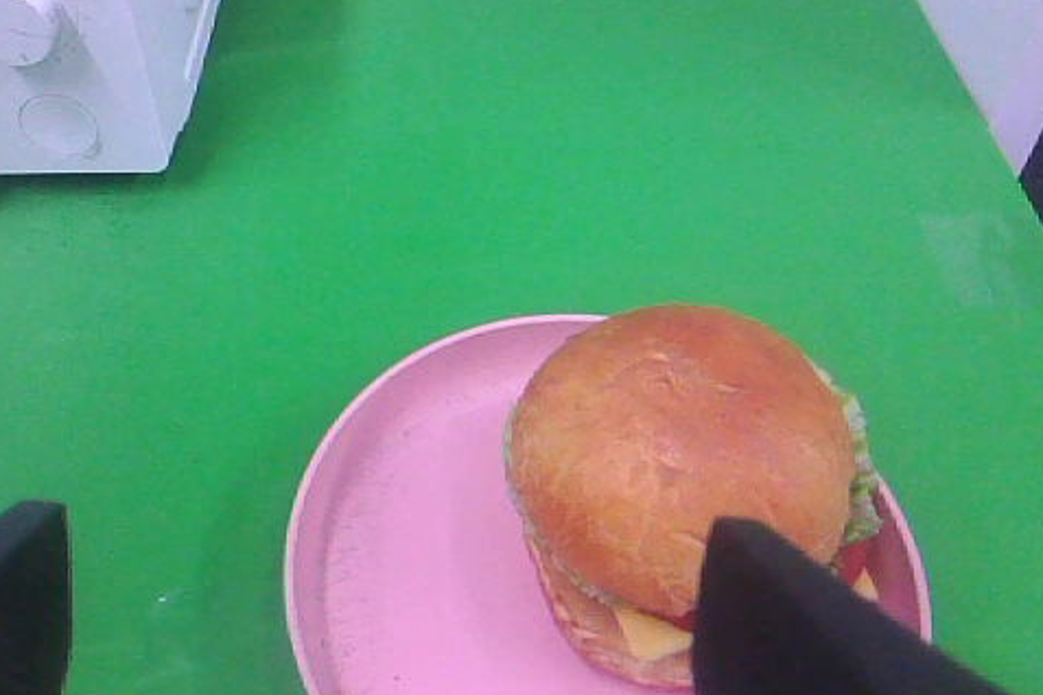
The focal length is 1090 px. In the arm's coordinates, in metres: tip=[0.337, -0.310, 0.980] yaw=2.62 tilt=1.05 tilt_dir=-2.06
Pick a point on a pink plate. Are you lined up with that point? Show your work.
Pink plate: pixel (394, 628)
Going straight down, the gripper lands: below the picture
Gap right in the picture ≈ -0.005 m
Gap up in the picture ≈ 0.095 m
Picture right, in the arm's axes = (cos(yaw), sin(yaw)) = (cos(2.62), sin(2.62)) = (-0.867, 0.498)
Picture up, in the arm's axes = (-sin(yaw), cos(yaw)) = (-0.498, -0.867)
Move = gap right × picture right + gap up × picture up = -0.005 × (-0.867, 0.498) + 0.095 × (-0.498, -0.867) = (-0.043, -0.085) m
New position = tip + move = (0.337, -0.310) + (-0.043, -0.085) = (0.294, -0.395) m
Distance to move = √((-0.043)² + (-0.085)²) = 0.095 m
Lined up (within 0.02 m)? 0.095 ≥ 0.02, so no
